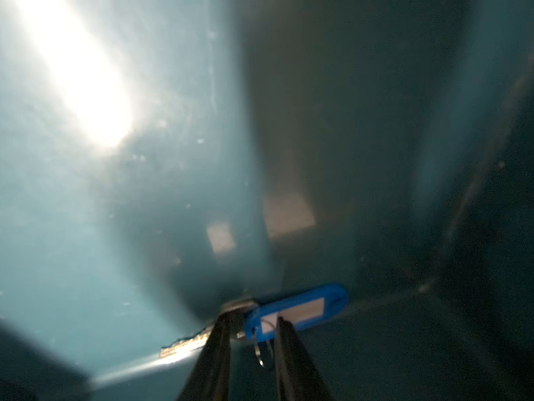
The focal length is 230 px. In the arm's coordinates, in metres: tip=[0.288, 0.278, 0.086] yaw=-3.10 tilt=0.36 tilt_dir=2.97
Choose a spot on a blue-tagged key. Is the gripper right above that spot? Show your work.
Blue-tagged key: at (302, 307)
Going straight down, the gripper lands at: (253, 330)
Offset right in the picture ≈ 0.022 m
Offset up in the picture ≈ 0.006 m
Picture right, in the arm's axes = (cos(yaw), sin(yaw)) = (cos(-3.10), sin(-3.10)) = (-0.999, -0.042)
Picture up, in the arm's axes = (-sin(yaw), cos(yaw)) = (0.042, -0.999)
Move = offset right * picture right + offset up * picture up = 0.022 * (-0.999, -0.042) + 0.006 * (0.042, -0.999) = (-0.022, -0.007) m
Goal = tip + move = (0.288, 0.278) + (-0.022, -0.007) = (0.266, 0.271) m
Distance to move = sqrt((-0.022)^2 + (-0.007)^2) = 0.023 m
Lined up (within 0.02 m)? 0.023 >= 0.02, so no
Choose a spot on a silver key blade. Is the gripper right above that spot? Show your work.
Silver key blade: at (183, 343)
Going straight down, the gripper lands at: (253, 330)
Offset right in the picture ≈ -0.030 m
Offset up in the picture ≈ -0.012 m
Picture right, in the arm's axes = (cos(yaw), sin(yaw)) = (cos(-3.10), sin(-3.10)) = (-0.999, -0.042)
Picture up, in the arm's axes = (-sin(yaw), cos(yaw)) = (0.042, -0.999)
Move = offset right * picture right + offset up * picture up = -0.030 * (-0.999, -0.042) + (-0.012) * (0.042, -0.999) = (0.029, 0.013) m
Goal = tip + move = (0.288, 0.278) + (0.029, 0.013) = (0.317, 0.291) m
Distance to move = sqrt(0.029^2 + 0.013^2) = 0.032 m
Lined up (within 0.02 m)? 0.032 >= 0.02, so no
